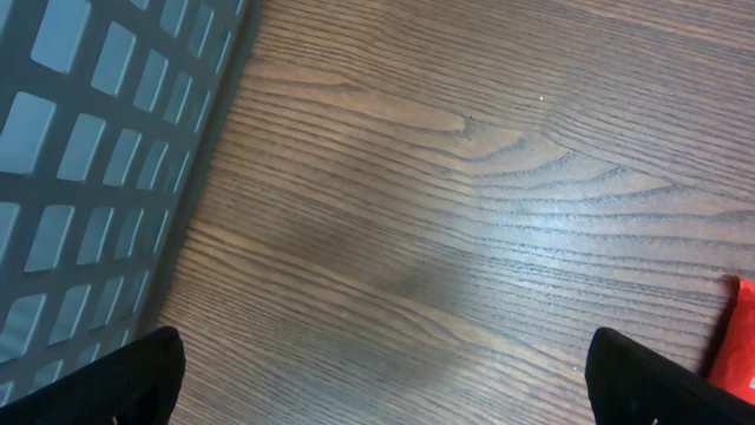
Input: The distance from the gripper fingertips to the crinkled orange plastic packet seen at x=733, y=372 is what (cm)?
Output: 23.1 centimetres
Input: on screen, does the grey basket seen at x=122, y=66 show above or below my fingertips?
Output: above
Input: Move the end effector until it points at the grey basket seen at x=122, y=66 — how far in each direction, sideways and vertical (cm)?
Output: left 9.9 centimetres, then up 5.9 centimetres
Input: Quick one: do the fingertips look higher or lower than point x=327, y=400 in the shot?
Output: higher
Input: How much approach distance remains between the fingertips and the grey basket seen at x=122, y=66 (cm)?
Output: 8.5 centimetres
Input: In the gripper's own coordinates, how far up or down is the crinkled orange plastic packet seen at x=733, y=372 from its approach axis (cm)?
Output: down 9.8 centimetres
